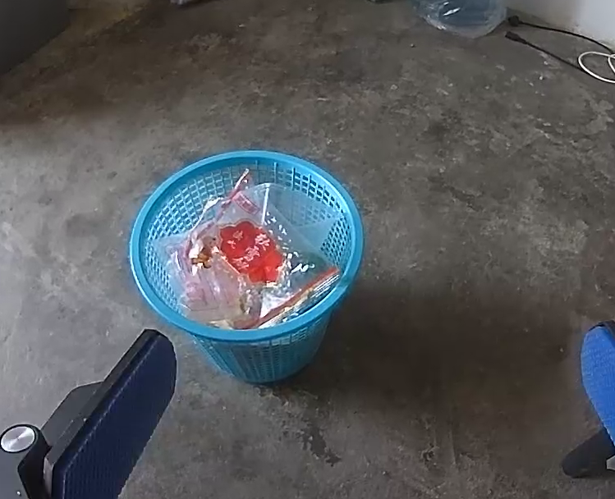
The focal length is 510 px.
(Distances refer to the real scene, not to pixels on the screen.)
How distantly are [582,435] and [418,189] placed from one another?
0.495 metres

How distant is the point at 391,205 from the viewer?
84.2 cm

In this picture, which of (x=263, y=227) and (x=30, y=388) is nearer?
(x=263, y=227)

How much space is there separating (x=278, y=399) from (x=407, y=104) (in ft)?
2.177

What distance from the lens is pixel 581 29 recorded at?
1231 mm

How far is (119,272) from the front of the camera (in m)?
0.762

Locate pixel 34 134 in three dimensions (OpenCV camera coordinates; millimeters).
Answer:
(-592, -227, 952)

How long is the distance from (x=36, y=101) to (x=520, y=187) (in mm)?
1066

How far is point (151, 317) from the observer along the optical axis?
0.716 metres

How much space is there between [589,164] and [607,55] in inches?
21.29

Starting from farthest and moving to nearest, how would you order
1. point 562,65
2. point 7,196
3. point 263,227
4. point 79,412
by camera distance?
point 562,65, point 7,196, point 263,227, point 79,412

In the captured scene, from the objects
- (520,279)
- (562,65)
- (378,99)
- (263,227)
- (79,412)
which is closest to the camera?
(79,412)

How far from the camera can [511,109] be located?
39.65 inches

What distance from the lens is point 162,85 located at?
1042mm

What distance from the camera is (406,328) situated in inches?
27.86

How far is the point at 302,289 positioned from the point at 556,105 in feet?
2.786

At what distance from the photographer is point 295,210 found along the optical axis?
0.615m

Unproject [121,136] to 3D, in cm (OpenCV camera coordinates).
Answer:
(-37.6, -21.4, 94.4)

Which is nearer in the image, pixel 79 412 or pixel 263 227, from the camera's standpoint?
pixel 79 412

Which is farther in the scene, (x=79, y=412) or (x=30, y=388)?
(x=30, y=388)

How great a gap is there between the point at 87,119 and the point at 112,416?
102.5cm

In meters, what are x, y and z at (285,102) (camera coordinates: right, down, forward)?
(-0.049, -0.299, 1.005)

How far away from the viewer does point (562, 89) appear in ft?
3.486
